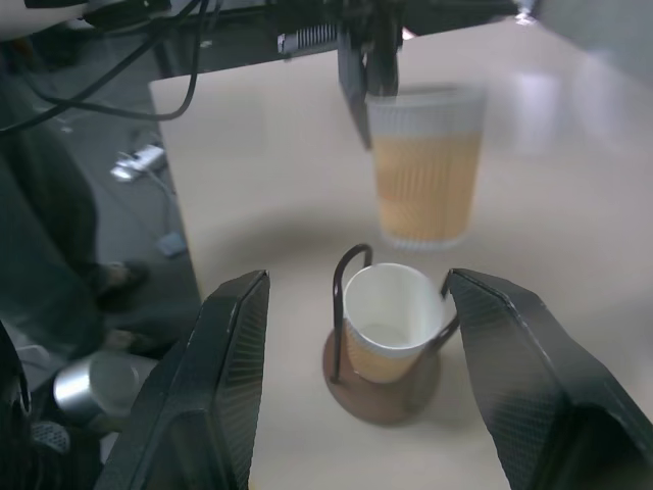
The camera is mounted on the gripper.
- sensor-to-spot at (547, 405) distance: 6 centimeters
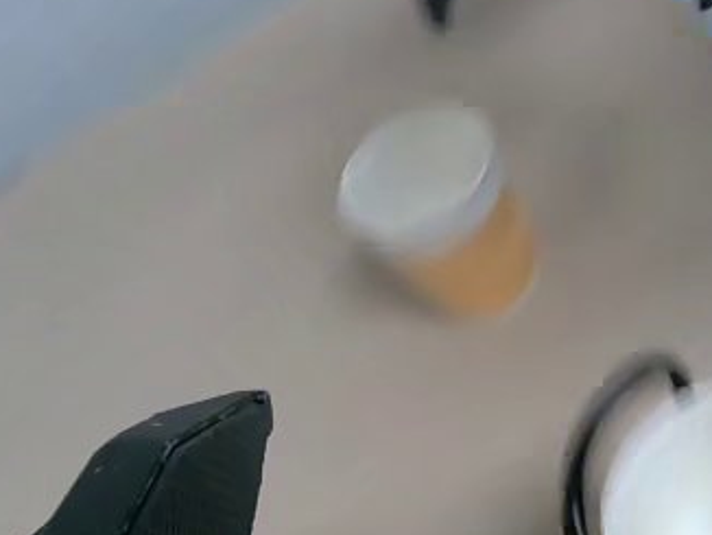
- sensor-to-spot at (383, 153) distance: 39 centimeters
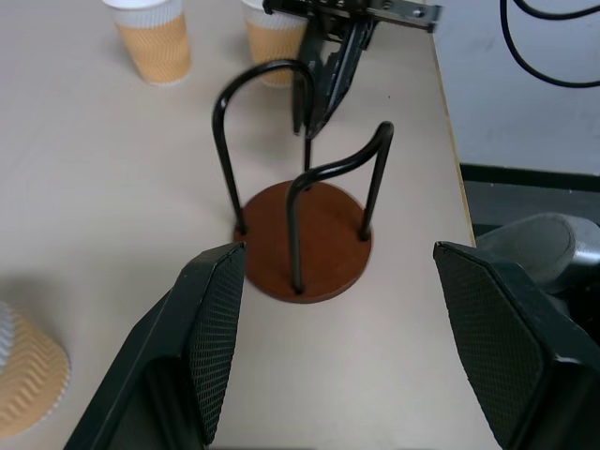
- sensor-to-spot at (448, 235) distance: 28 centimeters
